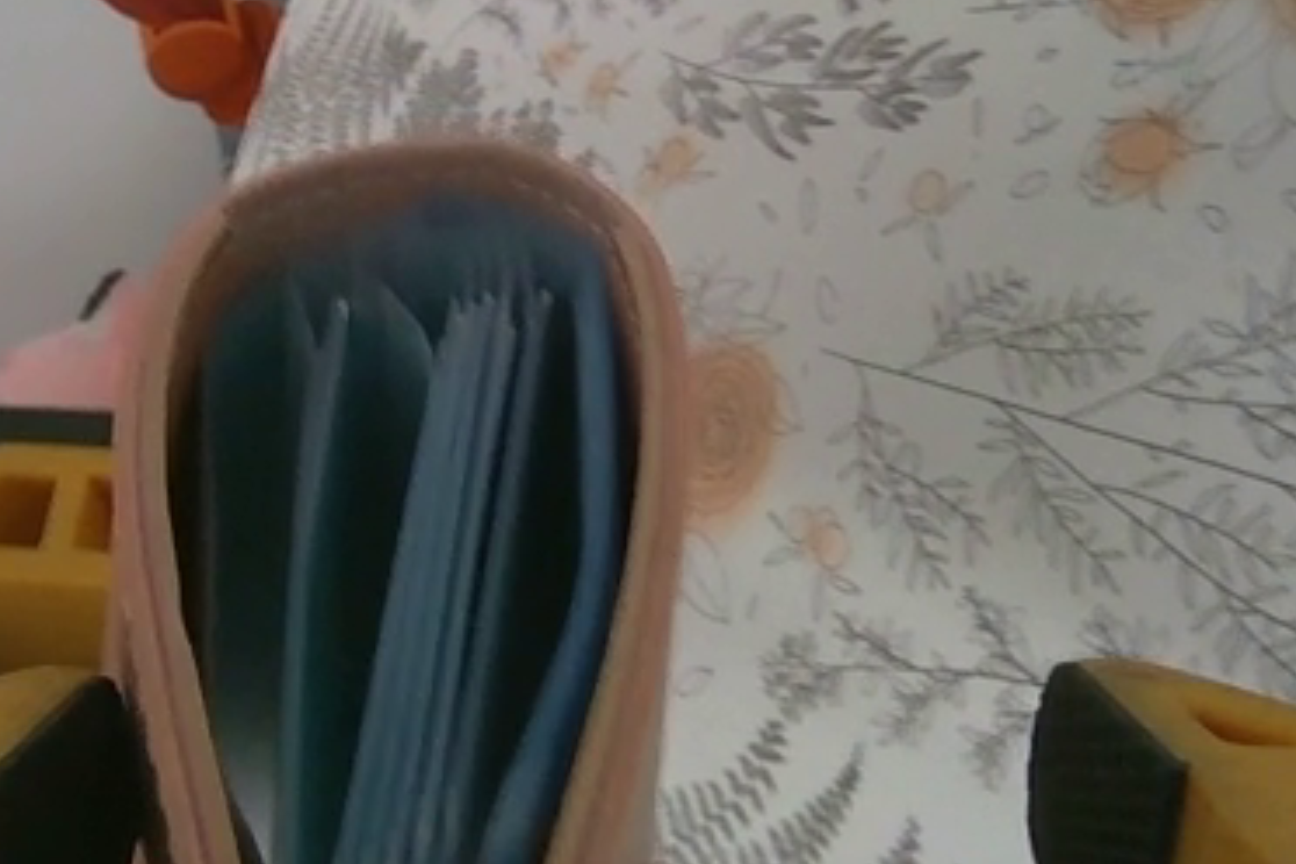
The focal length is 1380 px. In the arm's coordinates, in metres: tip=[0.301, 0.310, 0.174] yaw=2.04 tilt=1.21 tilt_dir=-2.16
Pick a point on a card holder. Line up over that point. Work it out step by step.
Card holder: at (611, 552)
Spot straight below the gripper: (583, 734)
Offset right in the picture ~ 0.005 m
Offset up in the picture ~ 0.011 m
Picture right, in the arm's axes = (cos(yaw), sin(yaw)) = (cos(2.04), sin(2.04)) = (-0.452, 0.892)
Picture up, in the arm's axes = (-sin(yaw), cos(yaw)) = (-0.892, -0.452)
Move = offset right * picture right + offset up * picture up = 0.005 * (-0.452, 0.892) + 0.011 * (-0.892, -0.452) = (-0.012, -0.001) m
Goal = tip + move = (0.301, 0.310) + (-0.012, -0.001) = (0.289, 0.309) m
Distance to move = sqrt((-0.012)**2 + (-0.001)**2) = 0.012 m
Already lined up (within 0.02 m)? 0.012 < 0.02, so yes
